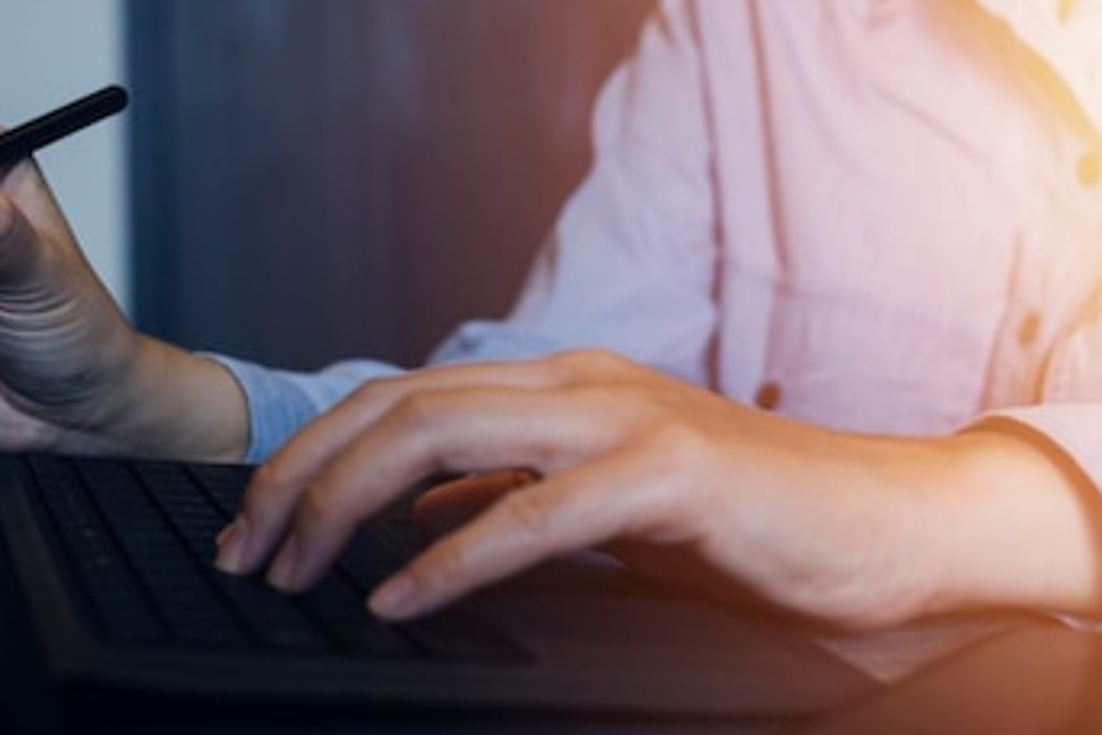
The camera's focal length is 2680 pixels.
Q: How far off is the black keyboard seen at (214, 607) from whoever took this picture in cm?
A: 71.4cm
